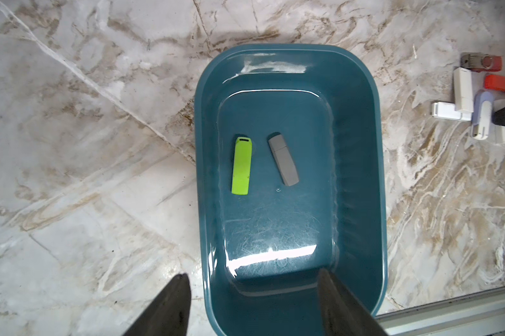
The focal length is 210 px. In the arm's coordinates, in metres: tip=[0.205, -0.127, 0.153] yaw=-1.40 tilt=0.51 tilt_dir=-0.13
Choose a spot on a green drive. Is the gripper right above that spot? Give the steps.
Green drive: at (242, 166)
Going straight down, the gripper lands at: (234, 212)
Error right in the image ≈ 0.009 m
Error up in the image ≈ 0.046 m
Image right, in the arm's axes = (cos(yaw), sin(yaw)) = (cos(-1.40), sin(-1.40)) = (0.170, -0.985)
Image up, in the arm's axes = (-sin(yaw), cos(yaw)) = (0.985, 0.170)
Move = error right × image right + error up × image up = 0.009 × (0.170, -0.985) + 0.046 × (0.985, 0.170) = (0.047, -0.001) m
Goal = tip + move = (0.205, -0.127) + (0.047, -0.001) = (0.252, -0.128) m
Distance to move = √(0.047² + (-0.001)²) = 0.047 m
Lined up (within 0.02 m)? 0.047 ≥ 0.02, so no
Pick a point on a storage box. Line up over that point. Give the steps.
Storage box: at (363, 161)
Going straight down, the gripper lands at: (234, 212)
Error right in the image ≈ 0.134 m
Error up in the image ≈ 0.051 m
Image right, in the arm's axes = (cos(yaw), sin(yaw)) = (cos(-1.40), sin(-1.40)) = (0.170, -0.985)
Image up, in the arm's axes = (-sin(yaw), cos(yaw)) = (0.985, 0.170)
Move = error right × image right + error up × image up = 0.134 × (0.170, -0.985) + 0.051 × (0.985, 0.170) = (0.073, -0.123) m
Goal = tip + move = (0.205, -0.127) + (0.073, -0.123) = (0.278, -0.250) m
Distance to move = √(0.073² + (-0.123)²) = 0.143 m
Lined up before the move (within 0.02 m)? 0.143 ≥ 0.02, so no
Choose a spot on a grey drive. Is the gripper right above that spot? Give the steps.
Grey drive: at (283, 159)
Going straight down, the gripper lands at: (234, 212)
Error right in the image ≈ 0.054 m
Error up in the image ≈ 0.054 m
Image right, in the arm's axes = (cos(yaw), sin(yaw)) = (cos(-1.40), sin(-1.40)) = (0.170, -0.985)
Image up, in the arm's axes = (-sin(yaw), cos(yaw)) = (0.985, 0.170)
Move = error right × image right + error up × image up = 0.054 × (0.170, -0.985) + 0.054 × (0.985, 0.170) = (0.062, -0.044) m
Goal = tip + move = (0.205, -0.127) + (0.062, -0.044) = (0.267, -0.171) m
Distance to move = √(0.062² + (-0.044)²) = 0.076 m
Lined up (within 0.02 m)? 0.076 ≥ 0.02, so no
